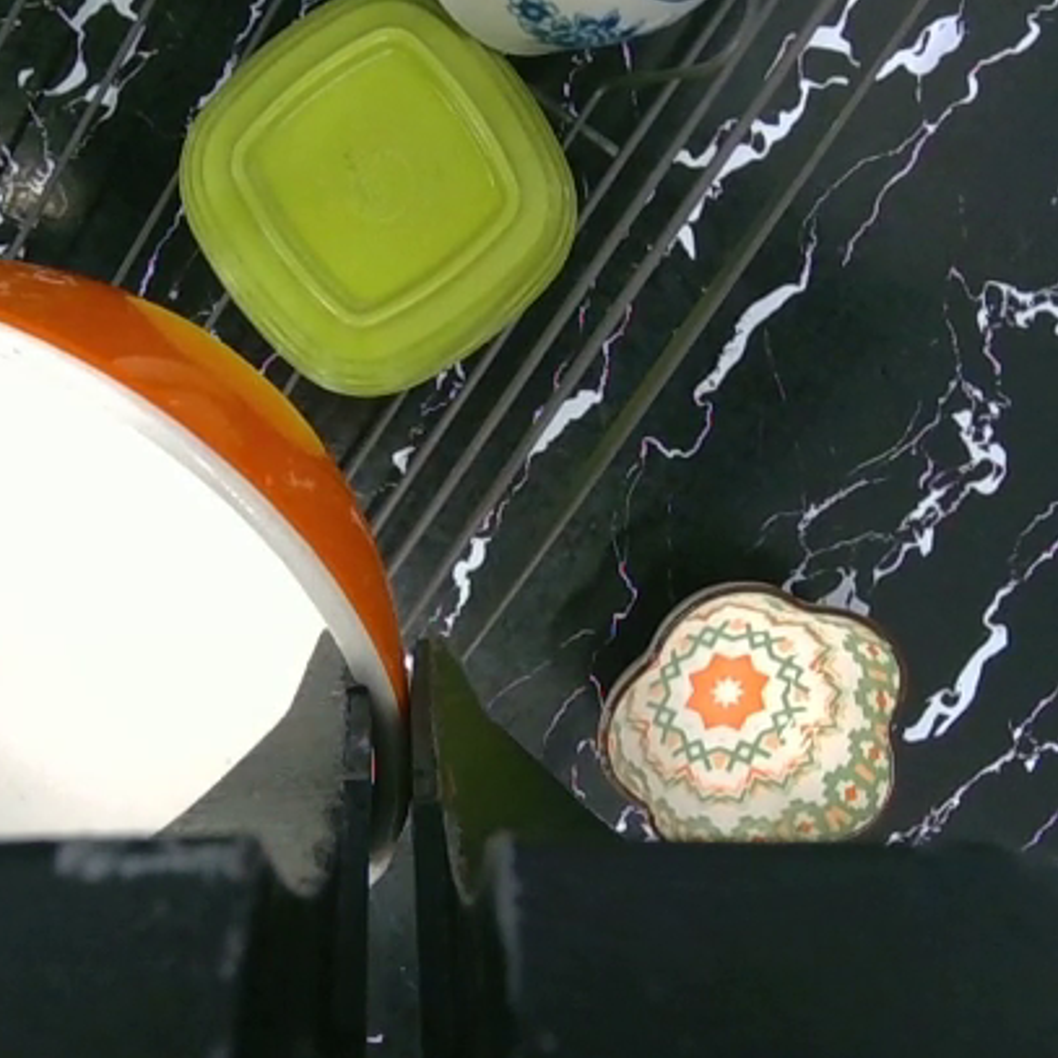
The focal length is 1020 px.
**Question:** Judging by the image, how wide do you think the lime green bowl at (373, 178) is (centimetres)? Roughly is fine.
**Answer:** 10 cm

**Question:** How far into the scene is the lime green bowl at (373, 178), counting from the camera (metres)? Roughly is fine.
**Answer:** 0.25 m

